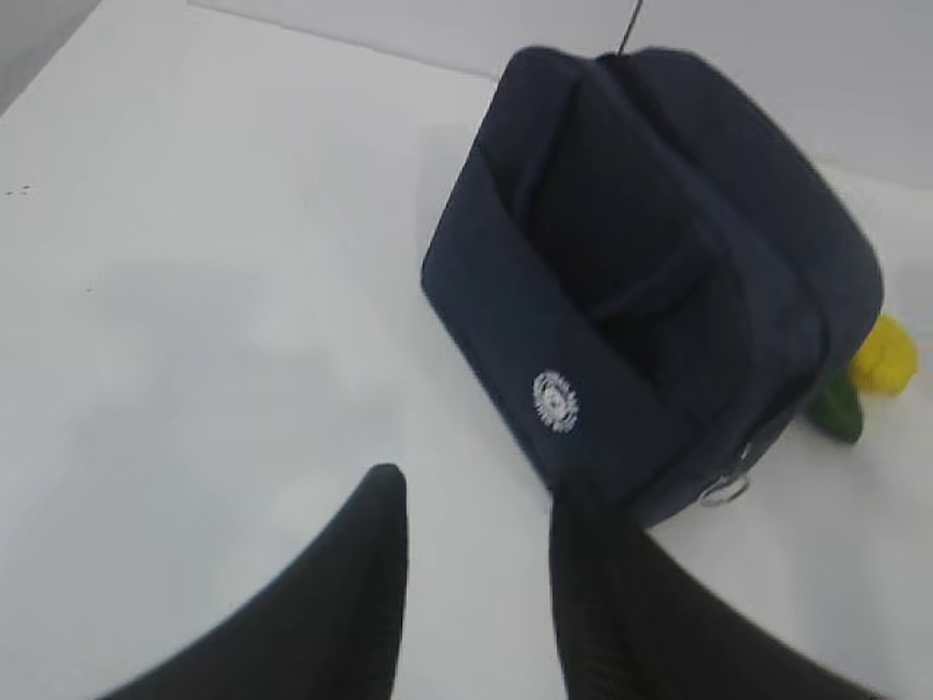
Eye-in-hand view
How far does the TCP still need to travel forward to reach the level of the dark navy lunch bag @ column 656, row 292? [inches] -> 7.7
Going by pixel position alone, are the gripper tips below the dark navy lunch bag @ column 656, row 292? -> yes
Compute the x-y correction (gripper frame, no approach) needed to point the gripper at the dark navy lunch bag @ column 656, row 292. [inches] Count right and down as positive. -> (3.1, 0.9)
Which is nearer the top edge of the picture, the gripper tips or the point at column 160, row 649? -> the gripper tips
